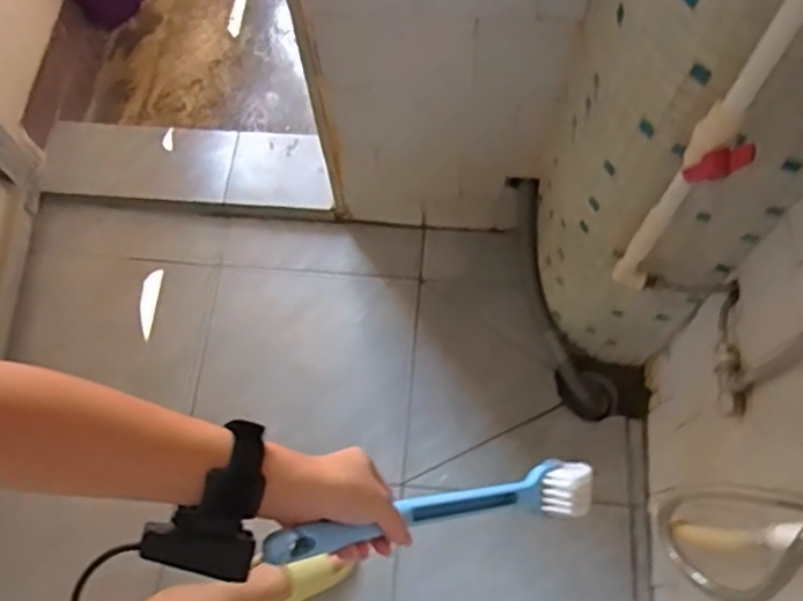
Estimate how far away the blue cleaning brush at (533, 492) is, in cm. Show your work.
Edges: (267, 536), (593, 484)
Physical size parallel to the image plane ≈ 25.8 cm
Size in the image = sqrt((593 - 267)^2 + (536 - 484)^2) = 330 px
Focal length ≈ 710 px
Distance = focal length * physical size / size in the image = 710 * 25.8 / 330 = 55.5 cm
